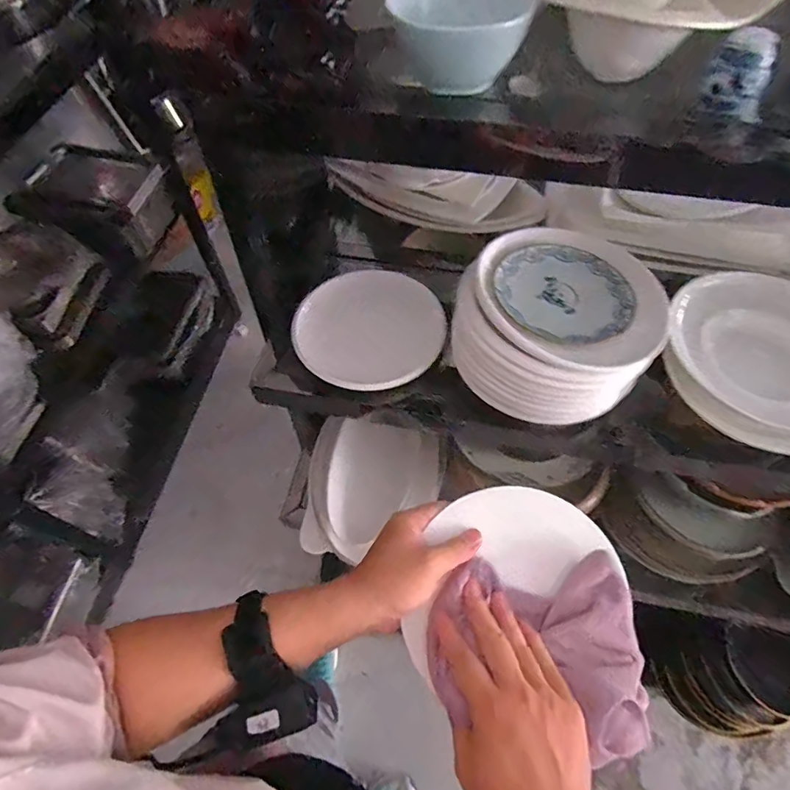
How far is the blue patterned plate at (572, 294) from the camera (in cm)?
59.9
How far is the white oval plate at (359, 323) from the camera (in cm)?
68.6
